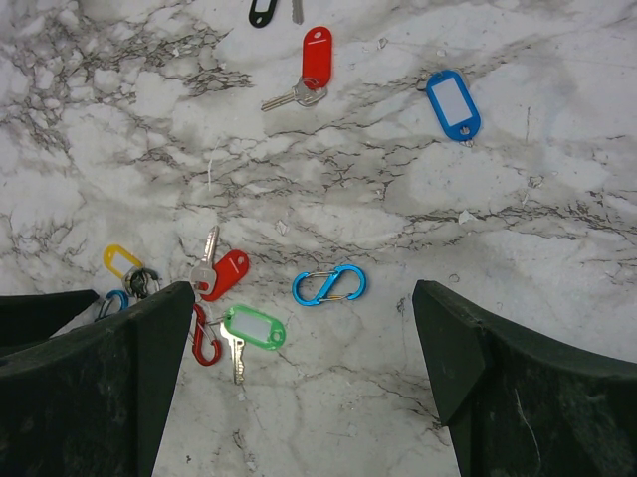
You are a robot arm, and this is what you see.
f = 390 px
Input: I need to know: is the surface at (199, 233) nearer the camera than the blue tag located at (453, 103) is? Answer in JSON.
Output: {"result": false}
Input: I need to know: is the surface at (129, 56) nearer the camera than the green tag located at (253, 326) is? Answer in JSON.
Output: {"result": false}
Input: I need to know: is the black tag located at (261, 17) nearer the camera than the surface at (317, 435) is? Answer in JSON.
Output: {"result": false}
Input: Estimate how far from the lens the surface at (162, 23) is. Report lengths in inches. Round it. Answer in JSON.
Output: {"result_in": 14}
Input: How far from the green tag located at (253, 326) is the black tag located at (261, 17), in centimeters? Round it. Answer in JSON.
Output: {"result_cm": 24}
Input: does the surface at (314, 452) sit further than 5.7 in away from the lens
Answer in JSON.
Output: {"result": true}
